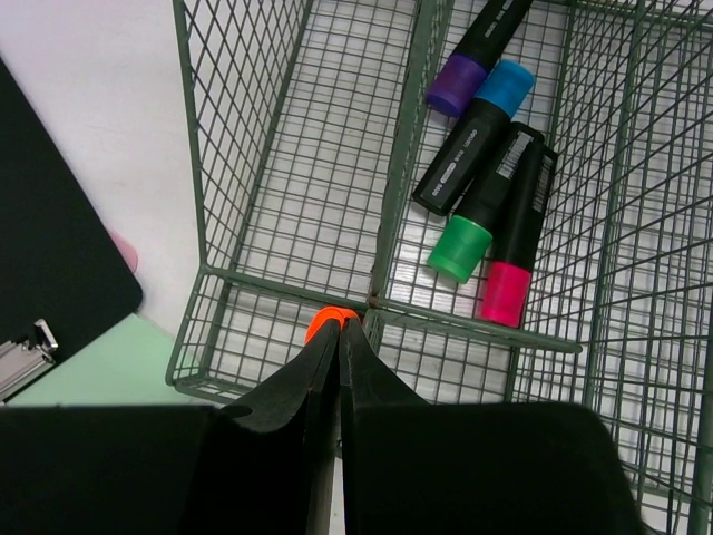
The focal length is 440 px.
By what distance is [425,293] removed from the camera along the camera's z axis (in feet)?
0.871

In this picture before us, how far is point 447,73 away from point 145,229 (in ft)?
0.700

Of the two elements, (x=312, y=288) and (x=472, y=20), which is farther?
(x=472, y=20)

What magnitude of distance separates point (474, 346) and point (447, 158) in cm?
11.2

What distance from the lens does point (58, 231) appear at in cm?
27.8

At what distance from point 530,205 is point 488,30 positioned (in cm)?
11.7

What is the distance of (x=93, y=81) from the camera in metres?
0.299

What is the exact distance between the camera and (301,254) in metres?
0.272

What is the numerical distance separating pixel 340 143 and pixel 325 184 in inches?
1.13

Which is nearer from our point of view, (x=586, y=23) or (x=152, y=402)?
(x=152, y=402)

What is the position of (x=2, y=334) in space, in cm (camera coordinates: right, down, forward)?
(-21.8, 3.9, 26.7)

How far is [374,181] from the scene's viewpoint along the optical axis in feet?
0.914

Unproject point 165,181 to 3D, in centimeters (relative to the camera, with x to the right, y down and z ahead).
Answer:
(-12.5, -5.8, 28.4)

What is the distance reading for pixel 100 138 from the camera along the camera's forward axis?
0.291 m

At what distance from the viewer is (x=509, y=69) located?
0.269 metres

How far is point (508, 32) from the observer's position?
27.7 centimetres
